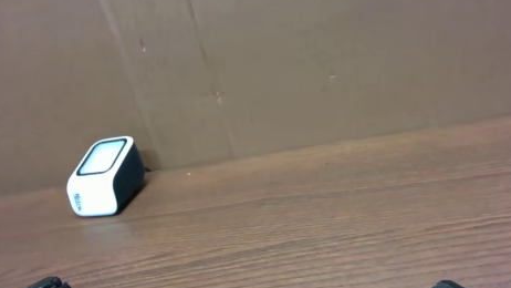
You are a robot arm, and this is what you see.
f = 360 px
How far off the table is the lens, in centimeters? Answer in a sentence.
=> The lens's height over the table is 25.6 cm.
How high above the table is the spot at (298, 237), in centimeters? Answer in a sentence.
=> Measured up from the table, the spot at (298, 237) is at 0.0 cm.
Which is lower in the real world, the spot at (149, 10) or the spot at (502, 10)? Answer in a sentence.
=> Of the spot at (149, 10) and the spot at (502, 10), the spot at (502, 10) is lower.
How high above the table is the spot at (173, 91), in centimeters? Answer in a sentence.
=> The spot at (173, 91) is 14.3 cm above the table.
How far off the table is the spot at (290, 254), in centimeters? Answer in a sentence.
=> Relative to the table, the height of the spot at (290, 254) is 0.0 cm.
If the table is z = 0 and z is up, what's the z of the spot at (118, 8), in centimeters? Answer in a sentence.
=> Relative to the table, the height of the spot at (118, 8) is 29.0 cm.
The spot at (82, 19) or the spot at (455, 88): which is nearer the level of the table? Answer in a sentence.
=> The one that's lower is the spot at (455, 88).
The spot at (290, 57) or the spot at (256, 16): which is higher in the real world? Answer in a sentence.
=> The one that's higher is the spot at (256, 16).
